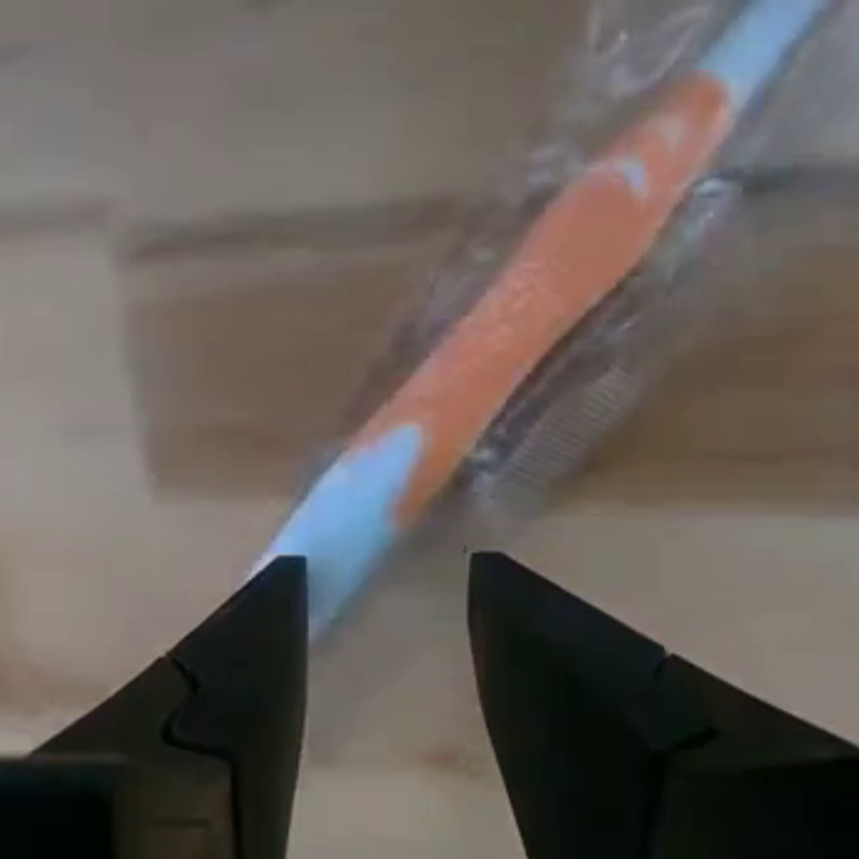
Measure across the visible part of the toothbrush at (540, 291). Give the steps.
Physical size ≈ 1.1 cm
Opposite edges: (508, 264), (577, 323)
Size in the image = √((577 - 508)² + (323 - 264)²) = 91 px
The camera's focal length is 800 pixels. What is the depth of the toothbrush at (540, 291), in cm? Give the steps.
Depth = focal length × physical size / size in the image = 800 × 1.1 / 91 = 9.7 cm
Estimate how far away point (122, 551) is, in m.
0.13
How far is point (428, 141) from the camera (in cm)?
9.7
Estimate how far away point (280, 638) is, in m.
0.08
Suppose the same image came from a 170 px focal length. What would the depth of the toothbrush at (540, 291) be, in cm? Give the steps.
Depth = focal length × physical size / size in the image = 170 × 1.1 / 91 = 2.1 cm
